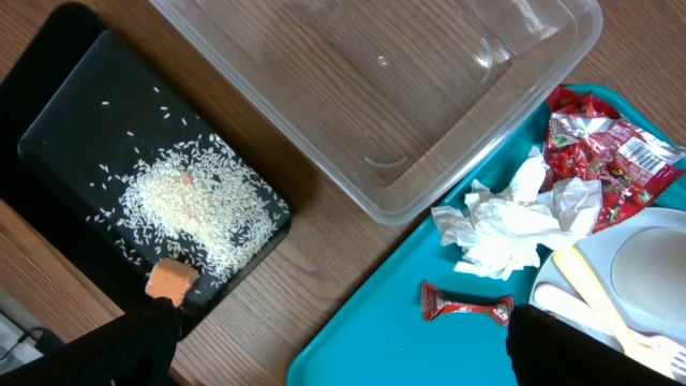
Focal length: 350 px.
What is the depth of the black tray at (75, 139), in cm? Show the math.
Real span ≈ 17.9 cm
Edge pixels: (36, 226), (167, 84)
Apparent span = √((167 − 36)² + (226 − 84)²) = 193 px
Distance from the camera = focal length × real span / apparent span = 350 × 17.9 / 193 = 32.5 cm
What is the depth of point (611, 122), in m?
0.263
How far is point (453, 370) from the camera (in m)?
0.341
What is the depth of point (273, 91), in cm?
32.1
